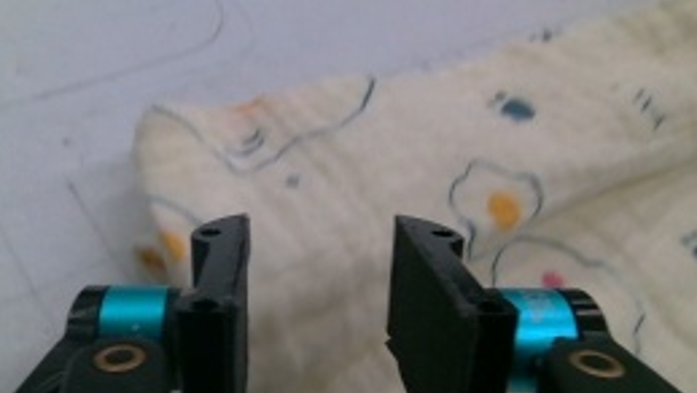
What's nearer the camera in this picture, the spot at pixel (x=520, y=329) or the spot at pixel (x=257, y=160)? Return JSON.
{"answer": "spot at pixel (x=520, y=329)"}
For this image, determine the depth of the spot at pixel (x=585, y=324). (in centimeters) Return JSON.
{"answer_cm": 8.0}
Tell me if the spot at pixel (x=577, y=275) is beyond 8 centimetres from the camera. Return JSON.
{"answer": true}
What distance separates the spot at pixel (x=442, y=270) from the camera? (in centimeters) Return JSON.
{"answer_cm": 8.4}
